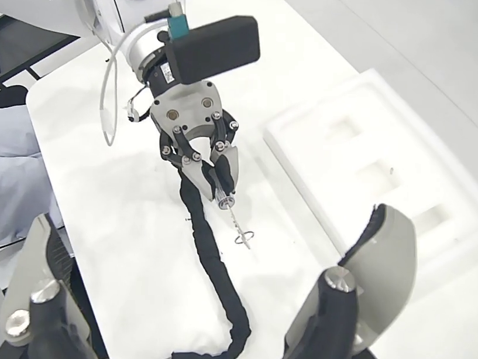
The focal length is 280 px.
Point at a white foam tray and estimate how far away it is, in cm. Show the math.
Location: (354, 149)
Edges: (321, 97), (446, 269)
Span in pixels = sqrt((446 - 321)**2 + (269 - 97)**2) = 213 px
Physical span ~ 30.5 cm
Distance from the camera = focal length * physical span / span in pixels = 280 * 30.5 / 213 = 40.1 cm
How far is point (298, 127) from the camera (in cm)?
44.2
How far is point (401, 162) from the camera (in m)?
0.401
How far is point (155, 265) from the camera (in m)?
0.457
